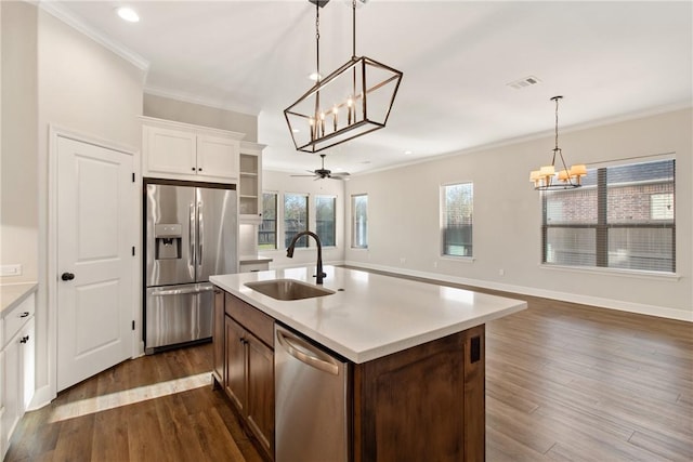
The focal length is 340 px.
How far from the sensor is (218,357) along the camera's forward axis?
2.52 meters

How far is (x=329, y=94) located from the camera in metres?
4.22

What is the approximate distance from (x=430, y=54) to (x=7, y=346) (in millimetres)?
3786

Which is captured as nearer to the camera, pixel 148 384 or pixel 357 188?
pixel 148 384

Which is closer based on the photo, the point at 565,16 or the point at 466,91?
the point at 565,16

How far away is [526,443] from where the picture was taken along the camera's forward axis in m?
2.01

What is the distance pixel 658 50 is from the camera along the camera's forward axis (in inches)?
123

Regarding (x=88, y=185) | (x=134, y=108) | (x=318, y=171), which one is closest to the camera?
(x=88, y=185)

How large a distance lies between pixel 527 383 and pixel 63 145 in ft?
13.5

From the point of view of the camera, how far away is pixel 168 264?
3436 mm

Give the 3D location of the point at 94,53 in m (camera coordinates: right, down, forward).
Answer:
(-2.15, -1.52, 2.88)

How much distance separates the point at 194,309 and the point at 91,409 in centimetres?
130

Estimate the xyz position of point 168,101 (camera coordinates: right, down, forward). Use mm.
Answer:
(-2167, -1581, 4086)

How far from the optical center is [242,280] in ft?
7.98

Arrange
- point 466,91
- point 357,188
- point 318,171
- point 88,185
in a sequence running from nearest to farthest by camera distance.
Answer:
point 88,185 < point 466,91 < point 318,171 < point 357,188

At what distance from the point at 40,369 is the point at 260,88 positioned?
331 cm

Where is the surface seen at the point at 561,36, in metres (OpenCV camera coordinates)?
(1.84, -1.67, 2.88)

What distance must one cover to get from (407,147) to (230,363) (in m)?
5.77

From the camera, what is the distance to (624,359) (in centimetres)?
320

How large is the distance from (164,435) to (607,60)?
488cm

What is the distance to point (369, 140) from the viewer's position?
6.37 metres

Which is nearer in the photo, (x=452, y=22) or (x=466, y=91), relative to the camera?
(x=452, y=22)

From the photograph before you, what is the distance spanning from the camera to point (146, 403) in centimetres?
246
